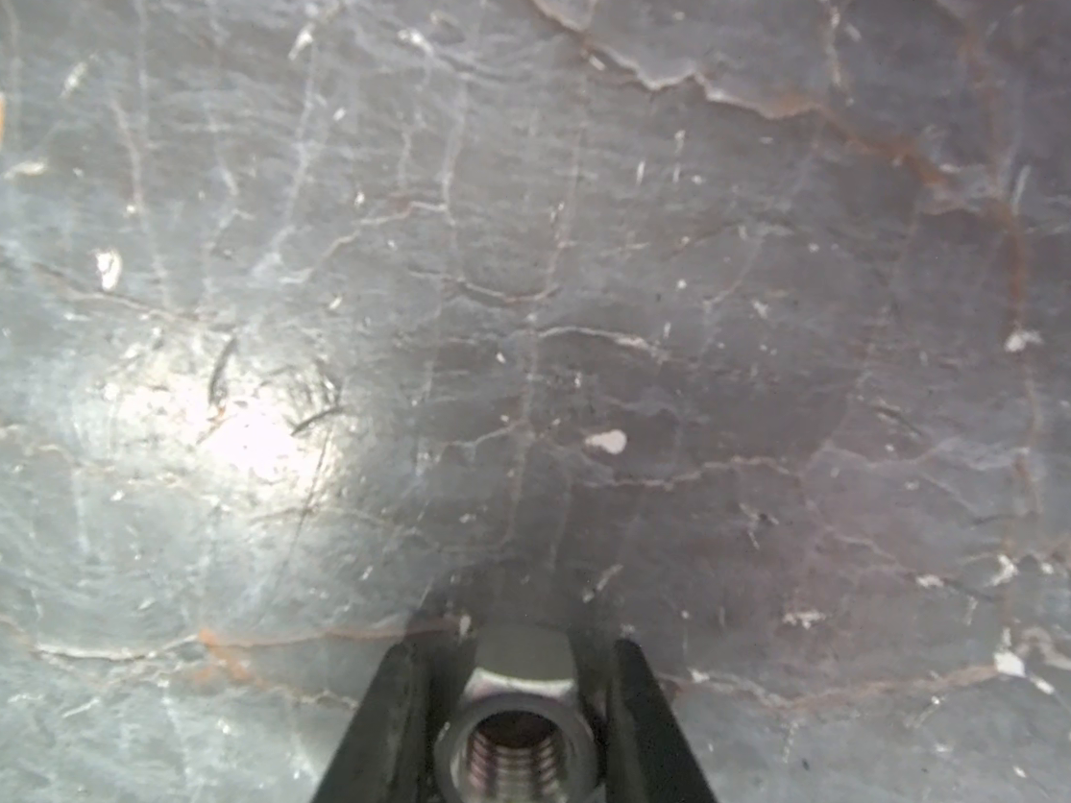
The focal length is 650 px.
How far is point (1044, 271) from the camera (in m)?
0.087
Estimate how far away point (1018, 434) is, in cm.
9.2
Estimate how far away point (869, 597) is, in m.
0.097
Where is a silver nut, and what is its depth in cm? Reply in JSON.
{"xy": [517, 744], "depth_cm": 8.6}
